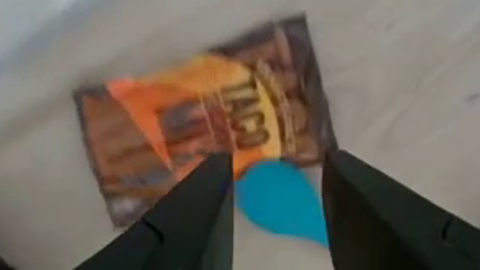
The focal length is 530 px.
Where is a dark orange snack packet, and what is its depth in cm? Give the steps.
Pixel: (237, 102)
Edge pixels: (91, 158), (321, 84)
Span in pixels = sqrt((321 - 91)^2 + (158 - 84)^2) = 242 px
Physical span: about 12.0 cm
Depth = focal length * physical span / span in pixels = 530 * 12.0 / 242 = 26.3 cm
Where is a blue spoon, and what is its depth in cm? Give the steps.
Pixel: (276, 198)
Edge pixels: (277, 234), (294, 167)
Span in pixels = sqrt((294 - 277)^2 + (234 - 167)^2) = 69 px
Physical span: about 3.7 cm
Depth = focal length * physical span / span in pixels = 530 * 3.7 / 69 = 28.4 cm
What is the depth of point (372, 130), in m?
0.284
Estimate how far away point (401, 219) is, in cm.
7.4
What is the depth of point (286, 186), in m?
0.271
